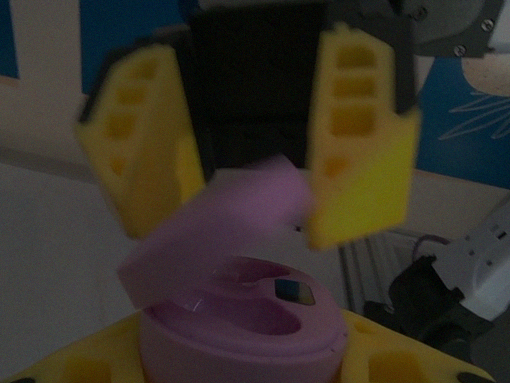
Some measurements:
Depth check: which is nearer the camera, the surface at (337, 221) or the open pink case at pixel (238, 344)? open pink case at pixel (238, 344)
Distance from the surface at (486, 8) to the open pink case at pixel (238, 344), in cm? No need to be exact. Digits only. 22
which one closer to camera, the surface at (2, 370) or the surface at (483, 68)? surface at (2, 370)
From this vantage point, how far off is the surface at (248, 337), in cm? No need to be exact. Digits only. 7
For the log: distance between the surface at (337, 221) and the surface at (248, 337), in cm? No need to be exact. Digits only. 3
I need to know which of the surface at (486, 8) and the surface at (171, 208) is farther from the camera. surface at (486, 8)
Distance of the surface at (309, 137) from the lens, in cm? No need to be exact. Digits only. 15
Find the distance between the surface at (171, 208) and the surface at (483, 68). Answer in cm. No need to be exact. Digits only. 60
